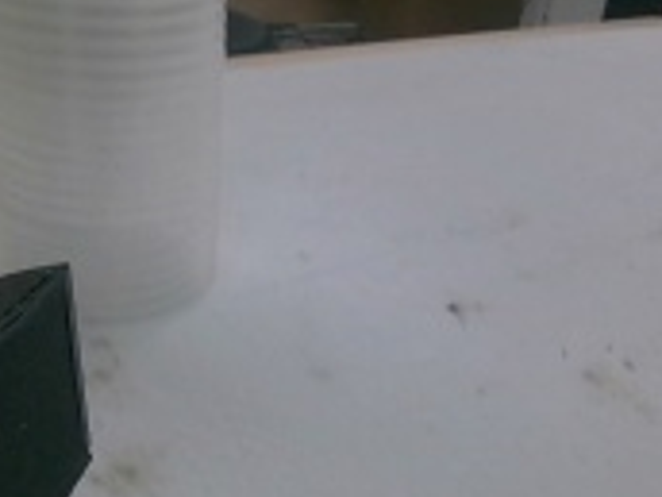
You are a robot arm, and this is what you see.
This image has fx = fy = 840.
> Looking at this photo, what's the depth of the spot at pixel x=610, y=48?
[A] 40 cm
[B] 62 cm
B
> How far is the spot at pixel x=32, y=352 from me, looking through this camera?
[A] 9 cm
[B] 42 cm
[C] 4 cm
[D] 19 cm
A
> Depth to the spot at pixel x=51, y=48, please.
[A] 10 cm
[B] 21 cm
B
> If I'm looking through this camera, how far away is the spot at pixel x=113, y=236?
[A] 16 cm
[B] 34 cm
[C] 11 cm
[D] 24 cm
D
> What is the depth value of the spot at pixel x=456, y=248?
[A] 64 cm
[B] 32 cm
B
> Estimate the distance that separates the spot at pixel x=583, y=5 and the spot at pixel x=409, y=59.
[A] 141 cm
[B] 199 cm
B
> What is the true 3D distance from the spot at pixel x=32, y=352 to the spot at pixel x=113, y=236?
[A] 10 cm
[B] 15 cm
B
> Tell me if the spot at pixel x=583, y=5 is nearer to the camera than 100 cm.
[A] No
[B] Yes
A
